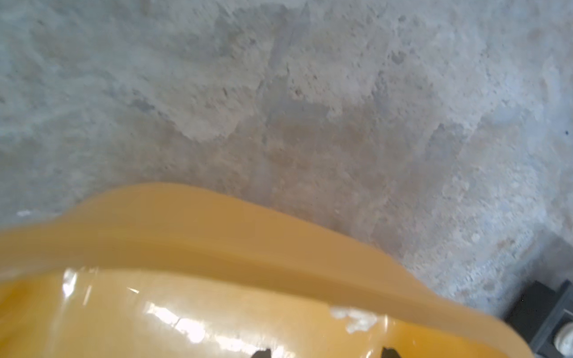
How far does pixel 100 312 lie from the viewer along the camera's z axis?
112 millimetres

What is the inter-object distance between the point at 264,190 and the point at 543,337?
166mm

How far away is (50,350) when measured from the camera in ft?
0.368

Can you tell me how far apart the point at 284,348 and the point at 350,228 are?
0.190 feet

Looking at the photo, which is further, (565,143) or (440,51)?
(565,143)

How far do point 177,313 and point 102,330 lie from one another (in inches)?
0.97

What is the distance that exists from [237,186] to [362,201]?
0.051 m

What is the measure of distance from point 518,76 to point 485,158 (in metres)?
0.036

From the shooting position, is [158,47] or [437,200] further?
[437,200]

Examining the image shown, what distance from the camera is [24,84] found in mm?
95

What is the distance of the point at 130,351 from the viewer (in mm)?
119

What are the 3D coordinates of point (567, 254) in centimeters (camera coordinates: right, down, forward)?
(17.1, 4.2, 15.8)

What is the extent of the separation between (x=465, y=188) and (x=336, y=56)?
3.33 inches

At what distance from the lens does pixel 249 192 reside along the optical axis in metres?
0.114

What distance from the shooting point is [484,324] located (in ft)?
0.211

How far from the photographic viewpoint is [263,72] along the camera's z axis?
105 millimetres

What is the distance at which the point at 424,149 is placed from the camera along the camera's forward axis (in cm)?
12.3

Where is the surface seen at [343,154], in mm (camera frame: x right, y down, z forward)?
(23, -9, 117)

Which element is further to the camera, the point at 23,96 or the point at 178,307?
the point at 178,307

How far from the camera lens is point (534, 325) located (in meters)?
0.140

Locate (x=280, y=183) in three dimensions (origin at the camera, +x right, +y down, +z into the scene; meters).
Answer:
(-0.001, 0.002, 0.116)
